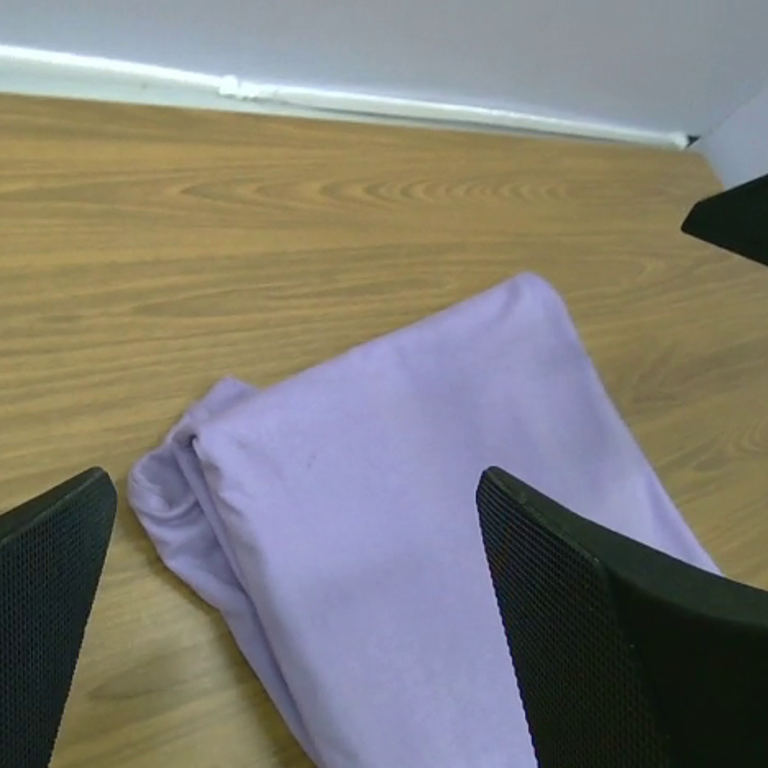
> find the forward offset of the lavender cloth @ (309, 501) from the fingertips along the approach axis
63 millimeters
